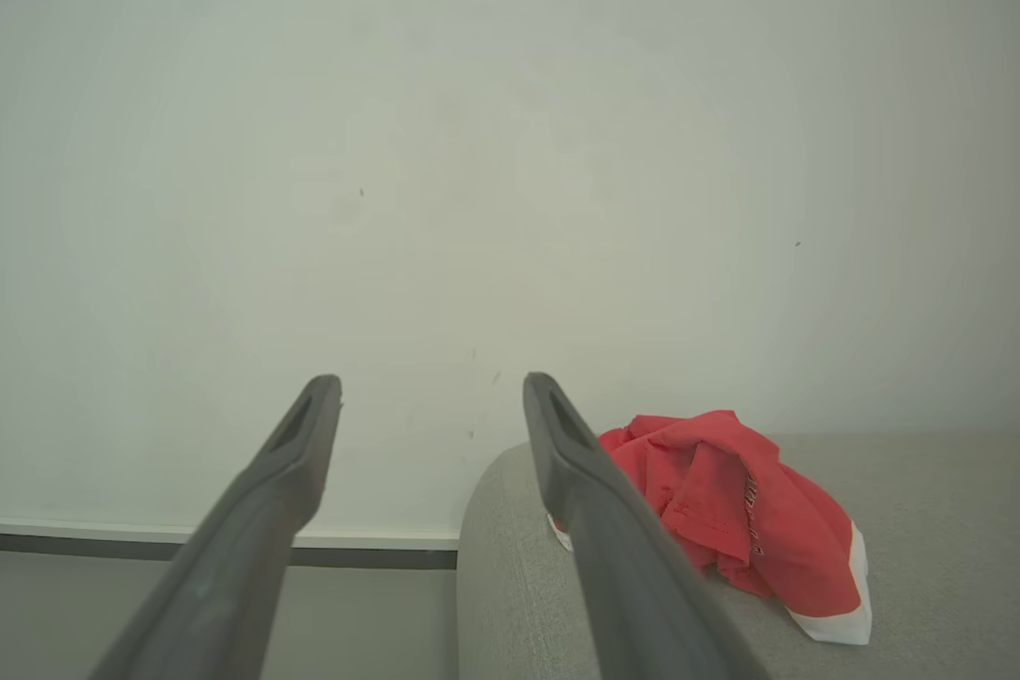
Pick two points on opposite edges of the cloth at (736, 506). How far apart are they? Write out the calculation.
Real size: about 22.4 cm
Endpoints: (639, 416), (870, 631)
Apparent size = sqrt((870 - 639)^2 + (631 - 416)^2) = 316 px
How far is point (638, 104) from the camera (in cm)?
52.1
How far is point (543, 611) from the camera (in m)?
0.323
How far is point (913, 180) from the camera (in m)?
0.544
